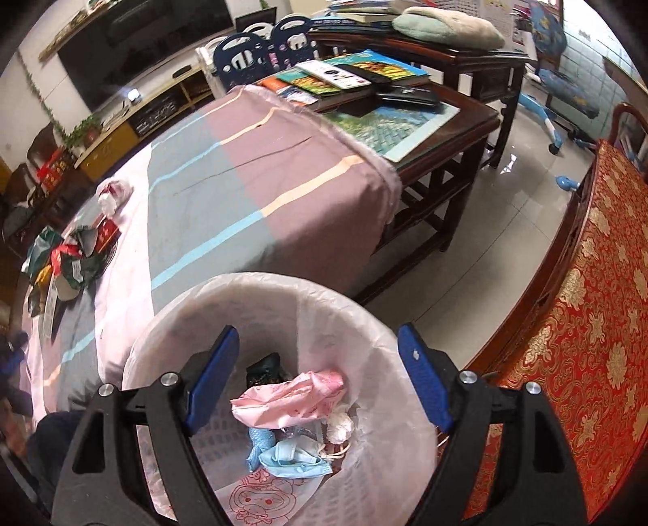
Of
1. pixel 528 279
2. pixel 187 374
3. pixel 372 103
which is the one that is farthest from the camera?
pixel 528 279

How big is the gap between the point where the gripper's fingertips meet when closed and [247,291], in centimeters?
9.9

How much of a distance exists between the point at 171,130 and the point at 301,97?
1.176ft

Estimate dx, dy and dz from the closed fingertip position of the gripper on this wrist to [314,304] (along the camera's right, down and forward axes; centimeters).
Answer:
(-0.6, -0.6, 5.5)

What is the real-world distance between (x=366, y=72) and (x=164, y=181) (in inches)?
15.43

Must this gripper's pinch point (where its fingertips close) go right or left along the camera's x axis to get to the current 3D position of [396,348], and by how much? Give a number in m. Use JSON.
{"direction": "right", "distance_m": 0.049}

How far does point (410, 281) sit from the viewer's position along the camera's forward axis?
66.7cm

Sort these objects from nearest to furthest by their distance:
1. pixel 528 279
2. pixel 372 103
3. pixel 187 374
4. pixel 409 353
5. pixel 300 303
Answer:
pixel 187 374
pixel 409 353
pixel 300 303
pixel 372 103
pixel 528 279

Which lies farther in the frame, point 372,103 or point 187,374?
point 372,103

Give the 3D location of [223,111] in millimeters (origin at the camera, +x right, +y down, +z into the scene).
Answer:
(-211, -328, 436)

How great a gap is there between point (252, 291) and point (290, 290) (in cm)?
3.6

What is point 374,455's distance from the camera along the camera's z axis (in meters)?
0.22

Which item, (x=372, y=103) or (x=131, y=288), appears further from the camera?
(x=372, y=103)

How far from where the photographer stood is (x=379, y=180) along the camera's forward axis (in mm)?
249

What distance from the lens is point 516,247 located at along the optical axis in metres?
0.64

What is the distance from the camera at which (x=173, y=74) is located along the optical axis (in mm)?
1565

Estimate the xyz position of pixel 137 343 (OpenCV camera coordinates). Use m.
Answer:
(-0.182, 0.080, 0.188)

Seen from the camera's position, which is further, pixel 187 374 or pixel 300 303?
pixel 300 303

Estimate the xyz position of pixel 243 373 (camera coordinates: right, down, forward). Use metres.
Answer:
(-0.106, 0.150, 0.304)

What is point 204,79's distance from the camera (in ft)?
5.34

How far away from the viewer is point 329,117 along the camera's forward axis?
1.084ft

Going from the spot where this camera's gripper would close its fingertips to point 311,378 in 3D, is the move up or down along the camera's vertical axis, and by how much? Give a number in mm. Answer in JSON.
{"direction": "down", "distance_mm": 73}

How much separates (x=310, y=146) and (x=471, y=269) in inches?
23.72

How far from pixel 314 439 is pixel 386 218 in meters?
0.30

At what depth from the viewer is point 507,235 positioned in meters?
0.67

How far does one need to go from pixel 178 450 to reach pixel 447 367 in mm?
90

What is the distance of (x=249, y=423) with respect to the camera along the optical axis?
0.18 meters
